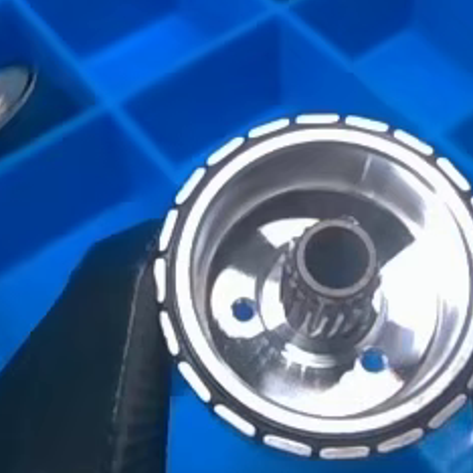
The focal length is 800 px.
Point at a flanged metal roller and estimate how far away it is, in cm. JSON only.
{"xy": [330, 261], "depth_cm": 8.6}
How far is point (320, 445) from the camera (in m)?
0.078
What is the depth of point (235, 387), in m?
0.081
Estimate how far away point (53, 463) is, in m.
0.064
